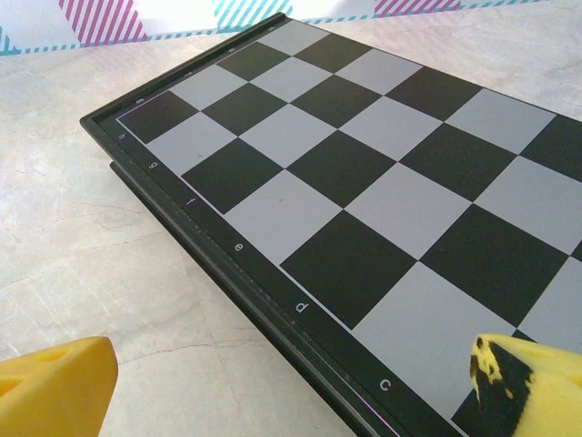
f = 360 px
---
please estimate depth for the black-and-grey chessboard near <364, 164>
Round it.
Around 18 cm.
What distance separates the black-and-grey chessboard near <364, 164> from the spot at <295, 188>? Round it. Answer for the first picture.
Around 4 cm.
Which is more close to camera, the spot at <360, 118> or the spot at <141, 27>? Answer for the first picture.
Looks like the spot at <360, 118>.
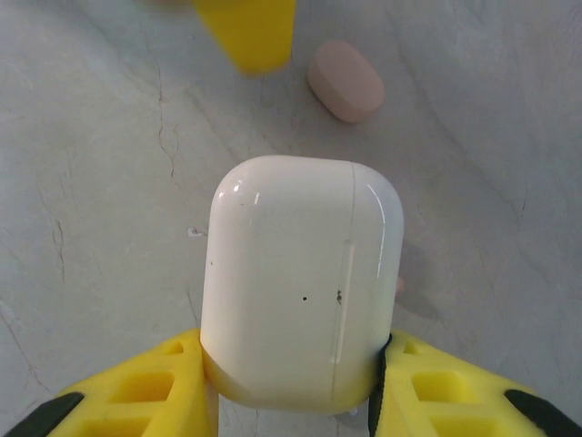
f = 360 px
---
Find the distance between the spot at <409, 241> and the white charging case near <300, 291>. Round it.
Just about 21 cm.
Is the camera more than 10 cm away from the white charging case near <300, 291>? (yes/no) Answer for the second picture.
No
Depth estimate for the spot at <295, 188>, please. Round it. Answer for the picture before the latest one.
17 cm, roughly.
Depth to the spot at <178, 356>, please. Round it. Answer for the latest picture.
About 8 cm.
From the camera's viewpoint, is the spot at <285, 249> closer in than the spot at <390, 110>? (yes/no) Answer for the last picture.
Yes
